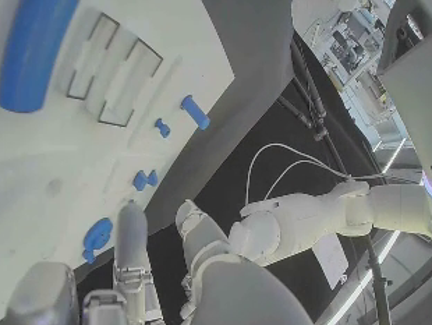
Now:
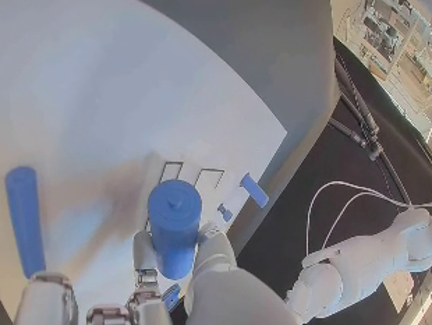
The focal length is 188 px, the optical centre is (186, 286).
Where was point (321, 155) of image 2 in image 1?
[267, 129]
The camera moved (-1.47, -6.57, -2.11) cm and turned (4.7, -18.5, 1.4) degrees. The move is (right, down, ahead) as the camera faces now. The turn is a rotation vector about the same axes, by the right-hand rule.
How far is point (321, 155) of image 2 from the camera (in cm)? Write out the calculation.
Same point in image 1: (267, 129)
Lens distortion: too large to triangulate
Estimated depth ≈ 52.3 cm
